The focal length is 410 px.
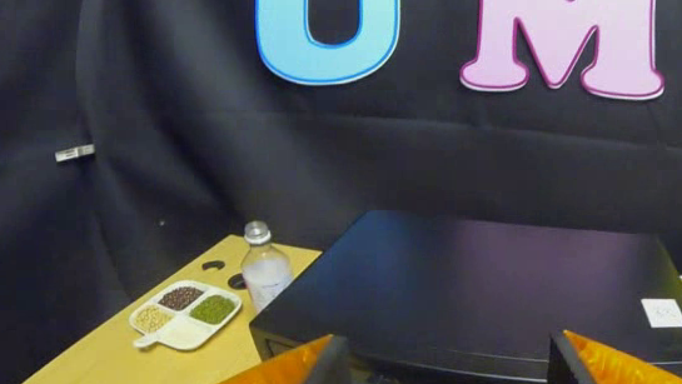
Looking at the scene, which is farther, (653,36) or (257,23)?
(257,23)

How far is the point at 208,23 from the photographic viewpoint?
75.9 cm

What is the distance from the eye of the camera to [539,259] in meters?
0.317

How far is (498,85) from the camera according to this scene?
0.638m

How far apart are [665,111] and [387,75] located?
0.510 metres

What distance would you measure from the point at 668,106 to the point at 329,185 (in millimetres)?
663

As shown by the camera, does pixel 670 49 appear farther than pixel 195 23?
No

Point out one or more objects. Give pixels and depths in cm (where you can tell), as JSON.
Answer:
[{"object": "black toaster oven", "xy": [487, 288], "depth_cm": 29.0}, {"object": "clear plastic bottle", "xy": [264, 267]}]

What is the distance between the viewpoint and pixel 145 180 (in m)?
0.917

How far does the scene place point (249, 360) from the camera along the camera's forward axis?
478mm

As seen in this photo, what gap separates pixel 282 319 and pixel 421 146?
20.27 inches

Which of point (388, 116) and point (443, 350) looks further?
point (388, 116)

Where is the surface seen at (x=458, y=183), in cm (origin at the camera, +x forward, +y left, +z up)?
(71.9, -21.1, 1.8)

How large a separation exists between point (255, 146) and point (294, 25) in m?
0.281

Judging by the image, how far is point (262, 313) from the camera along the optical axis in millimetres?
293

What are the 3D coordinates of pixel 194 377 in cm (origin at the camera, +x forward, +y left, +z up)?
(44.6, 20.0, -26.1)

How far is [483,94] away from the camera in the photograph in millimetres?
652

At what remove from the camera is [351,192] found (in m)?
0.796
